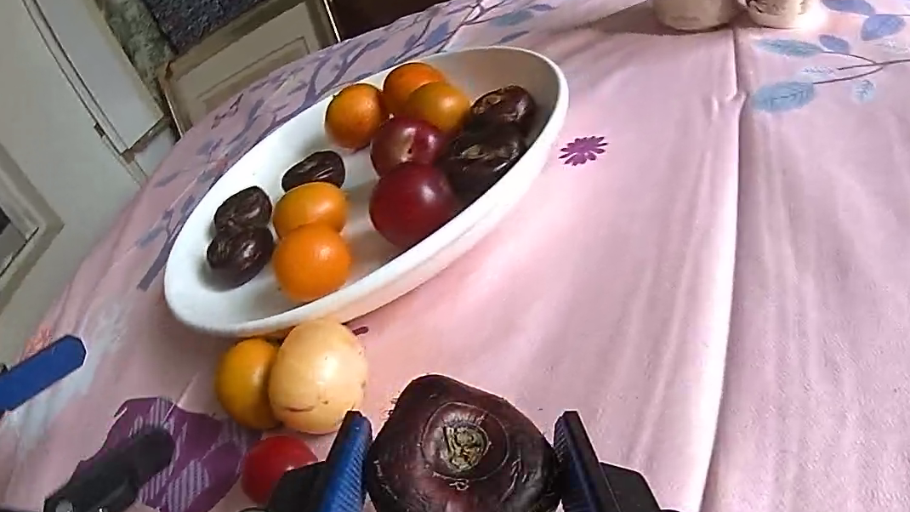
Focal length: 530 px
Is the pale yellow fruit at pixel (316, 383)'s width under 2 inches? Yes.
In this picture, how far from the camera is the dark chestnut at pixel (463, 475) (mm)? 100
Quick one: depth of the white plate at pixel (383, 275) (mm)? 189
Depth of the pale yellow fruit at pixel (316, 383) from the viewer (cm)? 17.8
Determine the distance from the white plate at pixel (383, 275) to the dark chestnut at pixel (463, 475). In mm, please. 103
